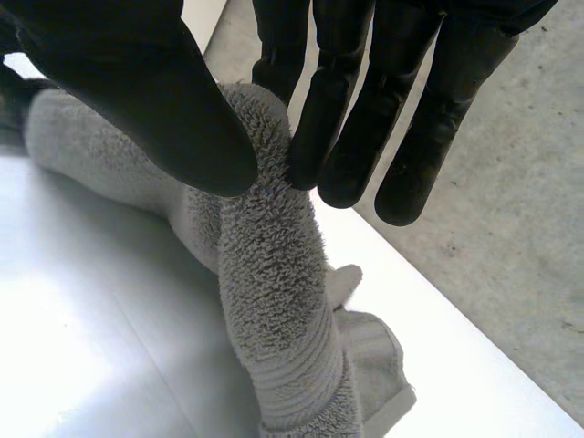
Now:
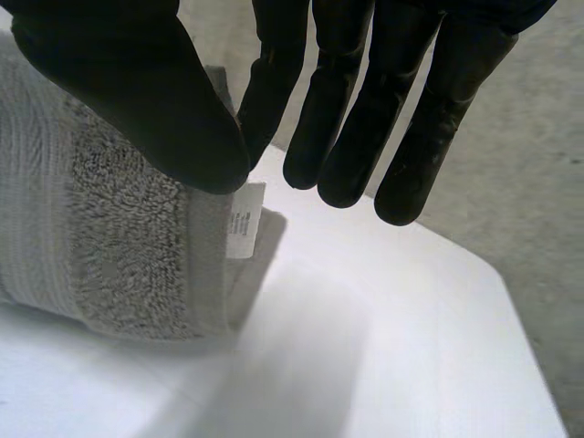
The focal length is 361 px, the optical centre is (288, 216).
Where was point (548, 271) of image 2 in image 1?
out of view
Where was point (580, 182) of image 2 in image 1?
out of view
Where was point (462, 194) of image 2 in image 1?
out of view
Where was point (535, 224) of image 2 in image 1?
out of view
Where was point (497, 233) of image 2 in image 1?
out of view
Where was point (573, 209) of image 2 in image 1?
out of view
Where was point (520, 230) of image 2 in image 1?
out of view
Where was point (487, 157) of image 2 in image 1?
out of view
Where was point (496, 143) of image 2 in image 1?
out of view
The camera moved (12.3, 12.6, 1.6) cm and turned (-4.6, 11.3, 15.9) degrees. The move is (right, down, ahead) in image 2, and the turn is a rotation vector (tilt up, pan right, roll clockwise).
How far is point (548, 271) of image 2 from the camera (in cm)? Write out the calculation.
Same point in image 1: out of view, so can't triangulate
Estimated depth ≈ 61.0 cm
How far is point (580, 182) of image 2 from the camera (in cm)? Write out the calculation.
Same point in image 1: out of view, so can't triangulate
Estimated depth ≈ 55.6 cm
